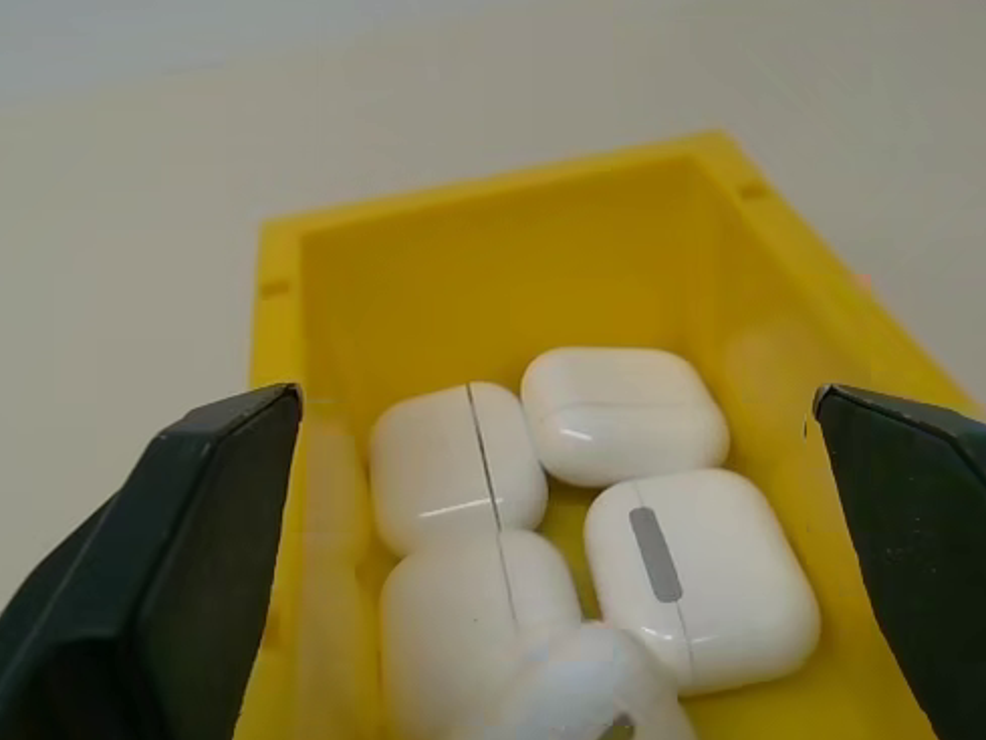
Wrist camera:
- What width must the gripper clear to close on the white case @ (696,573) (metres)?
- 0.040 m.
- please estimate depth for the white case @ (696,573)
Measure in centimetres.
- 15.8 cm.
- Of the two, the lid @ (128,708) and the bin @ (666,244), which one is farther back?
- The bin.
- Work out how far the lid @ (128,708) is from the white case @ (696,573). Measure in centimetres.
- 12.1 cm.
